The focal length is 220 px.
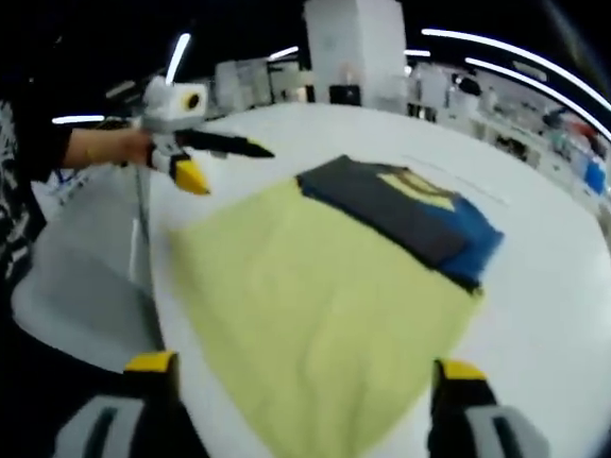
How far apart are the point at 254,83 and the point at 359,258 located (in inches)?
261.79

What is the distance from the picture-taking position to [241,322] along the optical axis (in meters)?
0.19

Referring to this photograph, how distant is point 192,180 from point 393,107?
310.3 centimetres

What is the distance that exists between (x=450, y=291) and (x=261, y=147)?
30.3cm

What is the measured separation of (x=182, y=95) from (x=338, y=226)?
0.876 feet

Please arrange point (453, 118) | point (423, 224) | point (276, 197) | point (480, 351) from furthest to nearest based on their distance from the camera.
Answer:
1. point (453, 118)
2. point (276, 197)
3. point (423, 224)
4. point (480, 351)

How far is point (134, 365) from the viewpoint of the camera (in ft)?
0.21

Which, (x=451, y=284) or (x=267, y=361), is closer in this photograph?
(x=267, y=361)

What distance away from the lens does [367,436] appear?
10.0 cm

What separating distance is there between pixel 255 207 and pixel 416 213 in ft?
0.80

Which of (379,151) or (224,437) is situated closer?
(224,437)

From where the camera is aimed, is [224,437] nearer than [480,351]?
Yes

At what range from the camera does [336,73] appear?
2.44m

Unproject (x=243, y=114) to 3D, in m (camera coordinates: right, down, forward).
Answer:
(-0.474, -0.919, 1.553)

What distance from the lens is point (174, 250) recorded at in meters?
0.29

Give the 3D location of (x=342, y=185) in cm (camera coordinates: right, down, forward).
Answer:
(6.3, -7.4, 37.1)

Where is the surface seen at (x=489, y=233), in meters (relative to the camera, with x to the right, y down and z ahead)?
(0.270, -0.004, 0.247)

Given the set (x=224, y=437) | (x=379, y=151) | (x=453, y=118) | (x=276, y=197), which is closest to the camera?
(x=224, y=437)

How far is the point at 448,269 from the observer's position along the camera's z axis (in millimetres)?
207

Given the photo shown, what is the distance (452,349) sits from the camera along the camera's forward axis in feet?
0.47

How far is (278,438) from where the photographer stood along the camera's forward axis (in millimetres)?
105

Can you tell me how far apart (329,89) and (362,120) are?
2.06 m

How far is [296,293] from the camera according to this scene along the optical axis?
0.693 ft
